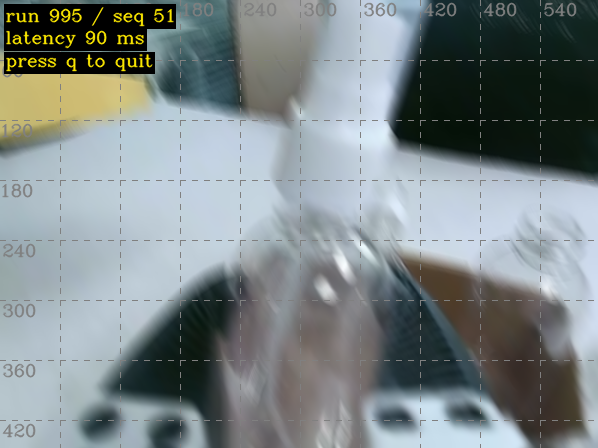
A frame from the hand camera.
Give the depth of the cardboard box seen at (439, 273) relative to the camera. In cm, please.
It's 23.0 centimeters away.
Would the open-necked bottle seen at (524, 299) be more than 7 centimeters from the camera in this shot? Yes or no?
Yes.
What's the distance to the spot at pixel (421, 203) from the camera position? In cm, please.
Around 36.5 centimeters.
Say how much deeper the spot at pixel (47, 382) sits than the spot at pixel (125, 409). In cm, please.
14.7 centimeters farther.
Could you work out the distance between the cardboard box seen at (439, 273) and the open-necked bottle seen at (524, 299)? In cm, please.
Roughly 6.8 centimeters in a straight line.
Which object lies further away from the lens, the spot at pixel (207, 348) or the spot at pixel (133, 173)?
The spot at pixel (133, 173) is more distant.
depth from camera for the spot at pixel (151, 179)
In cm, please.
Looks like 39.2 centimeters.
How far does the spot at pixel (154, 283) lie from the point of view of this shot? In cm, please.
Around 28.2 centimeters.
